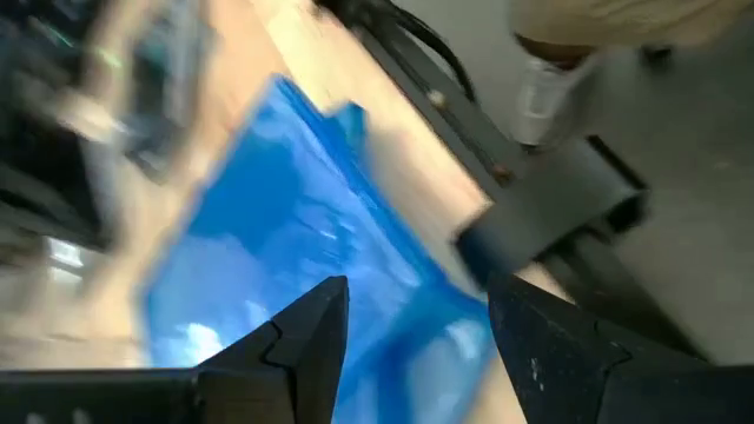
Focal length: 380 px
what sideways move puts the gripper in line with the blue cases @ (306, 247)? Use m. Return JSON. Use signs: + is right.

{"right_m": -0.039}

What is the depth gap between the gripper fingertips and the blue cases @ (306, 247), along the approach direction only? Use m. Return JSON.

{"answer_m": 0.041}

